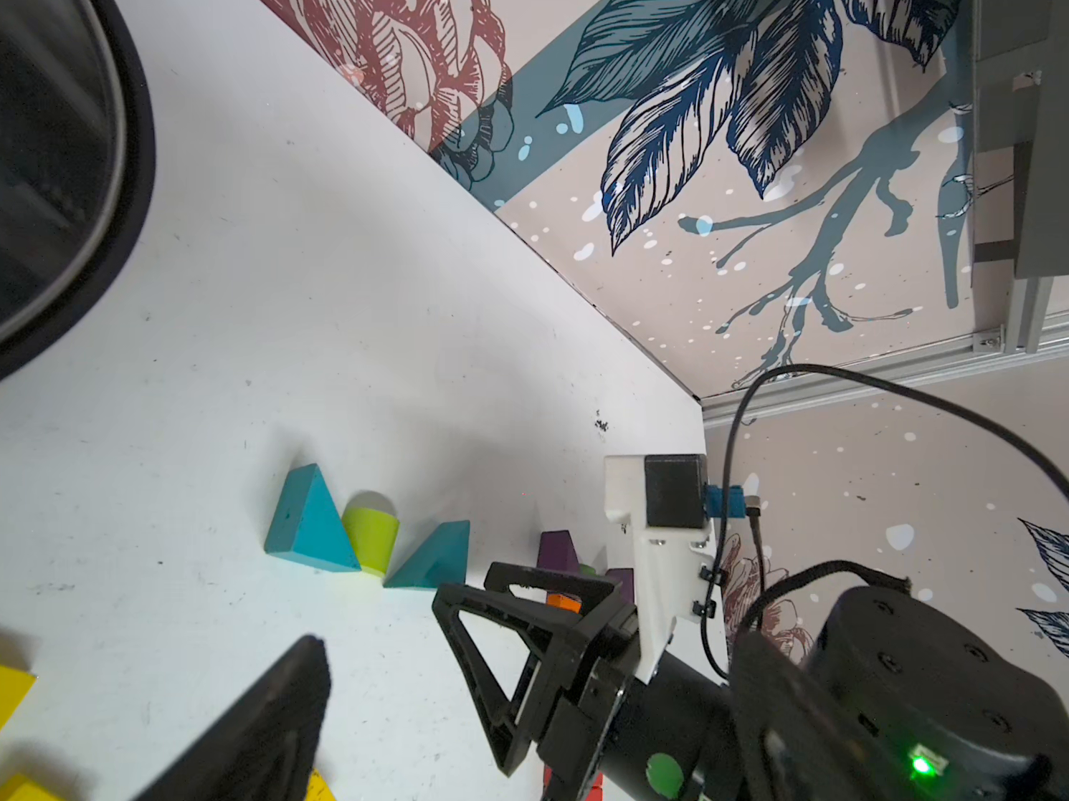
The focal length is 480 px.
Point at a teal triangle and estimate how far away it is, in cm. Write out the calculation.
Position in the image: (309, 538)
Opposite edges: (265, 544), (338, 514)
Size in the image = √((338 − 265)² + (544 − 514)²) = 79 px
Actual size ≈ 3.7 cm
Depth = focal length × actual size / size in the image = 480 × 3.7 / 79 = 22.5 cm
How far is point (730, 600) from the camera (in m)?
0.76
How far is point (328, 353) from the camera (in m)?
0.30
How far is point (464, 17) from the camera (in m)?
0.36
